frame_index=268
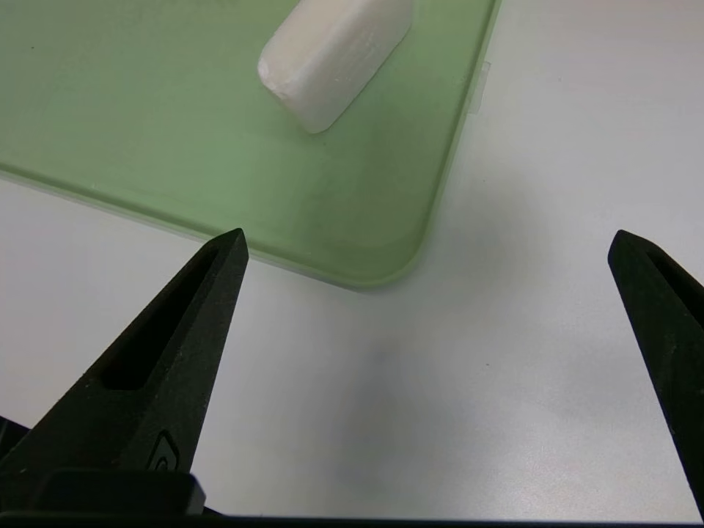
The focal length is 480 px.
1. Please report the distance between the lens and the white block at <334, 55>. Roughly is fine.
22 centimetres
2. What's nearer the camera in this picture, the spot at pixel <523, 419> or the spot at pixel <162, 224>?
The spot at pixel <523, 419>
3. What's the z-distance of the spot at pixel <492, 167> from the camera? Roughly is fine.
25 centimetres
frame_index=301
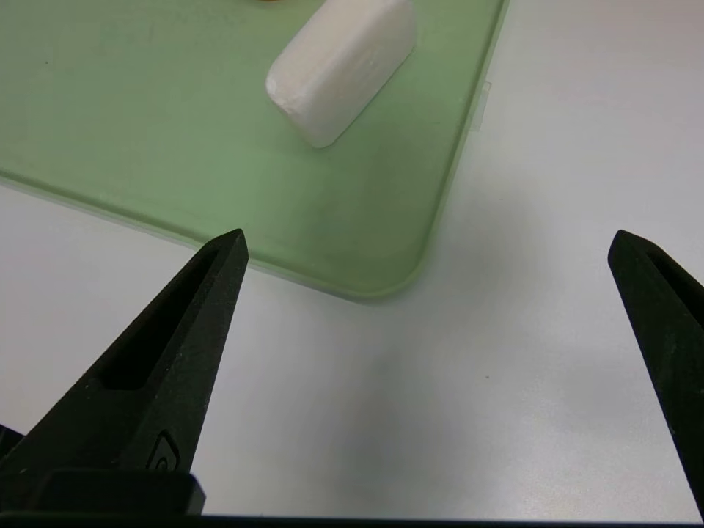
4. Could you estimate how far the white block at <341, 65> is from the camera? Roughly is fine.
23 centimetres
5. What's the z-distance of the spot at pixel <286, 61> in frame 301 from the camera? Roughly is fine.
23 centimetres
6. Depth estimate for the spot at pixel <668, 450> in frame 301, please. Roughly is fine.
22 centimetres
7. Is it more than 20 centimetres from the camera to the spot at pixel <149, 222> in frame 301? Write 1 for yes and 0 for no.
1
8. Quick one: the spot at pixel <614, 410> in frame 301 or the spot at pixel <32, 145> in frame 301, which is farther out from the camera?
The spot at pixel <32, 145> in frame 301
